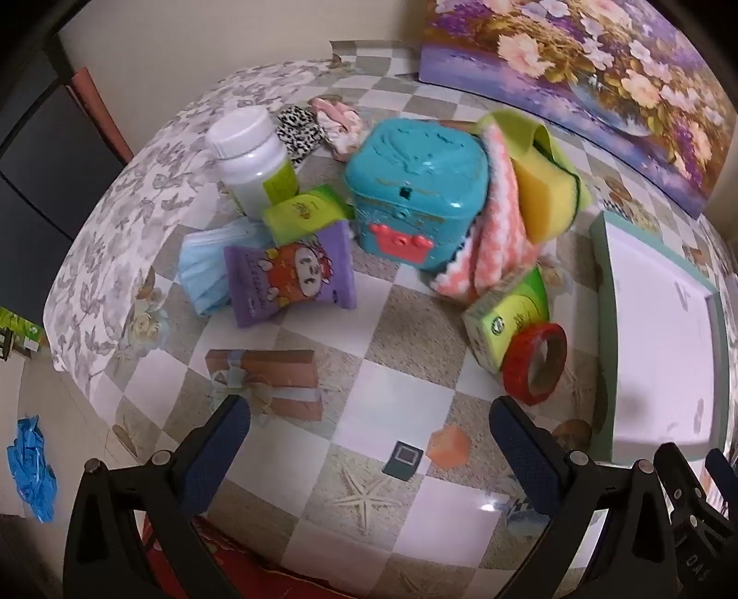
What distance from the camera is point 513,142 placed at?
15.3 centimetres

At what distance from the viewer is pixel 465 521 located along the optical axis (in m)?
0.148

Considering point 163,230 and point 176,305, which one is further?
point 163,230

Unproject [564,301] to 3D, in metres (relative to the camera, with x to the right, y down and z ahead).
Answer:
(0.165, -0.012, 0.196)

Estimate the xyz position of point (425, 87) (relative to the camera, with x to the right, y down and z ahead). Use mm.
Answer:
(88, -348, 321)

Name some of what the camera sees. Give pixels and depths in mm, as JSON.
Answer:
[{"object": "pink zigzag cloth", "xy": [489, 240], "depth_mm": 162}, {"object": "yellow sponge", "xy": [547, 196], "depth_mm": 143}, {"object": "blue face mask", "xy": [203, 270], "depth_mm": 198}, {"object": "teal toy box", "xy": [415, 184], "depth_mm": 136}, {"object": "purple tissue pack", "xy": [291, 277], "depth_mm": 179}, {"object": "green cloth", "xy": [521, 122], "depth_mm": 140}]

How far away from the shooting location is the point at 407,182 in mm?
136

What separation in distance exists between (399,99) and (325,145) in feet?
0.480

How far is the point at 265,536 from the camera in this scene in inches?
5.90

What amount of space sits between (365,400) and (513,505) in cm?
13.5

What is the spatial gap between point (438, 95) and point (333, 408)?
0.424m

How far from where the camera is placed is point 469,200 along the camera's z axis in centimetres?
13.5

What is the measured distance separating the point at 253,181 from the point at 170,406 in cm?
19.3

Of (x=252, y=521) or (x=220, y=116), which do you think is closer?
(x=252, y=521)

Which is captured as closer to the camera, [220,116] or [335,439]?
[335,439]

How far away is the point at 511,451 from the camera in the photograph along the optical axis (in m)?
0.084

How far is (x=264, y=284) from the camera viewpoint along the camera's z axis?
0.182 metres

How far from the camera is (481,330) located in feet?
0.507
